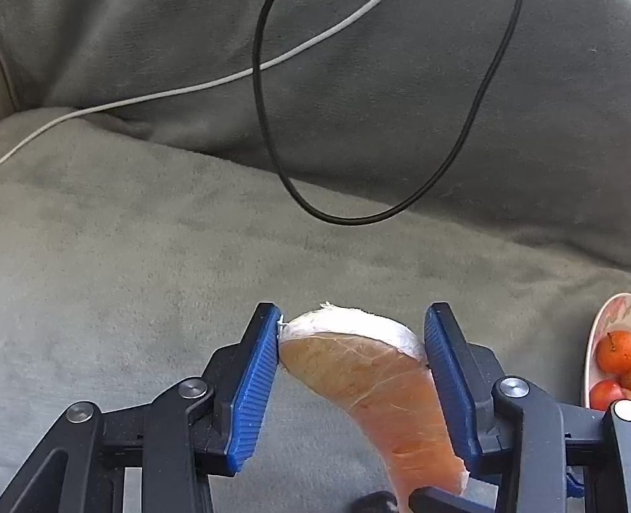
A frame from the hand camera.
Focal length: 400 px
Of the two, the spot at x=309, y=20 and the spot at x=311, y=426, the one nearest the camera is the spot at x=309, y=20.
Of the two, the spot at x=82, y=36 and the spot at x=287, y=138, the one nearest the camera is the spot at x=82, y=36.
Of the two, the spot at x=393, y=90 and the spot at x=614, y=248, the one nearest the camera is the spot at x=393, y=90.
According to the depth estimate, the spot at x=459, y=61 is 166 mm from the camera.
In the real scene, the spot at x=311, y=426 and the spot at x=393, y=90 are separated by 180 mm, point to point.
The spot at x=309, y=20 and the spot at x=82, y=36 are 126 mm apart.
